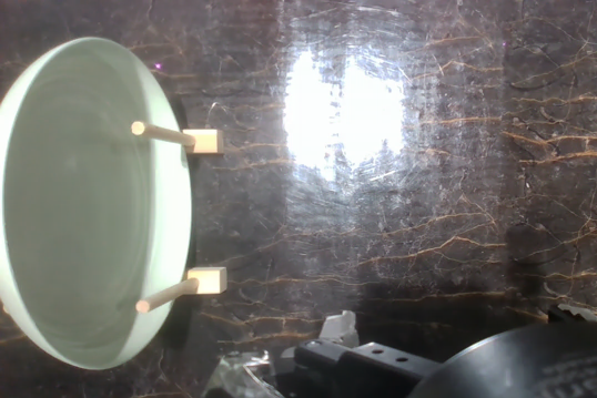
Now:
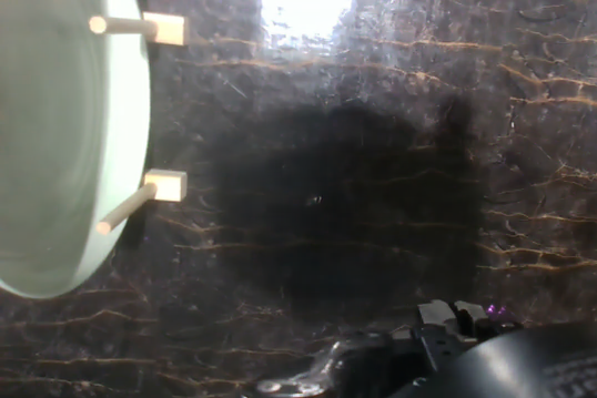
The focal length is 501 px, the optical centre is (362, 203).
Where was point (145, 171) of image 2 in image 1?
[188, 267]
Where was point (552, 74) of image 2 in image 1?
[555, 134]
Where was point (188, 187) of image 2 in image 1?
[227, 281]
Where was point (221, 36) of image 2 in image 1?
[250, 142]
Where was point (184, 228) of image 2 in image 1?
[226, 323]
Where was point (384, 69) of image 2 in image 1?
[395, 150]
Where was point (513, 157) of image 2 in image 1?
[535, 217]
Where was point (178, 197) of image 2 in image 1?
[218, 290]
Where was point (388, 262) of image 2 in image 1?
[428, 339]
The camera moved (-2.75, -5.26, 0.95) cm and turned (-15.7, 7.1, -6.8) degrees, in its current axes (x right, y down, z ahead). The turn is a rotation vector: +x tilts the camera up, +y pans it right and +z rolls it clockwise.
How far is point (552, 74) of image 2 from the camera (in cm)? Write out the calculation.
Same point in image 1: (555, 134)
Lens distortion: small
With the camera's turn undone = (555, 134) rotated by (15.7, -7.1, 6.8) degrees = (513, 12)
Disparity in y = 12 - 74 = -62 px
Pixels from centre = 12 - 203 = -191 px
Depth = (focal length * move down - pixels from centre * move ahead) / disparity = (501 * (-5.26) - (-191) * 0.95) / (-62) = (-2635.26 - (-181.45)) / (-62) = -2453.81 / (-62) = 39.6 cm
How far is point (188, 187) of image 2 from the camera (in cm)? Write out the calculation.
Same point in image 1: (227, 281)
Lens distortion: small
With the camera's turn undone = (227, 281) rotated by (15.7, -7.1, 6.8) degrees = (157, 122)
Disparity in y = 122 - 187 = -65 px
Pixels from centre = 122 - 203 = -81 px
Depth = (focal length * move down - pixels from centre * move ahead) / disparity = (501 * (-5.26) - (-81) * 0.95) / (-65) = (-2635.26 - (-76.95)) / (-65) = -2558.31 / (-65) = 39.4 cm
